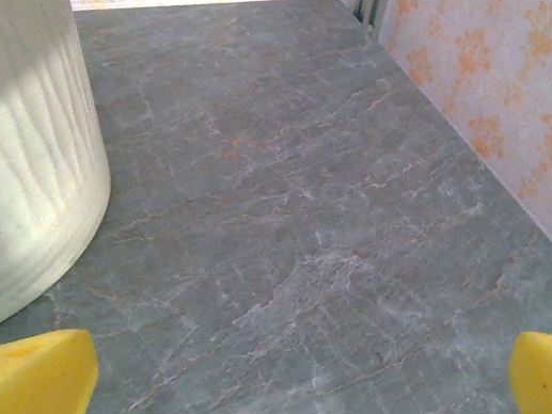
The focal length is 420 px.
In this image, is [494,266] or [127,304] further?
[494,266]

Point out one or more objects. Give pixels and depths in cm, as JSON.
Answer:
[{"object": "bin", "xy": [21, 176], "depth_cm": 20.5}]

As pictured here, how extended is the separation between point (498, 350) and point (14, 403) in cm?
25.9

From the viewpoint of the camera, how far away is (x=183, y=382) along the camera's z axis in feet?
0.757

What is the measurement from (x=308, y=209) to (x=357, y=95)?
163mm

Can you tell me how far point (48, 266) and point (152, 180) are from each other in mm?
99

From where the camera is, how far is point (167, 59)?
432mm

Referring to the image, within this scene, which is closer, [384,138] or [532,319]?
[532,319]

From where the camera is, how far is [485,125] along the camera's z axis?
425mm

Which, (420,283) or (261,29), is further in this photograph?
(261,29)

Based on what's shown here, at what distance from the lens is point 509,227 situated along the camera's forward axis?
313 mm

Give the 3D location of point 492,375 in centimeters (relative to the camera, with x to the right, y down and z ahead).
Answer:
(12.8, 9.9, 24.0)

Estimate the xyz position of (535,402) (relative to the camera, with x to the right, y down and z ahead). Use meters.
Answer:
(0.054, 0.041, 0.083)

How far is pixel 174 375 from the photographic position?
0.765 ft

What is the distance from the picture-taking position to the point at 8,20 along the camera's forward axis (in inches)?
6.64

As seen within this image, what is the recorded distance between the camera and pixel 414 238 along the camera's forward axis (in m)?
0.302

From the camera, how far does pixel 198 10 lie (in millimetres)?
507

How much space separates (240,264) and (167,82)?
21.8 centimetres
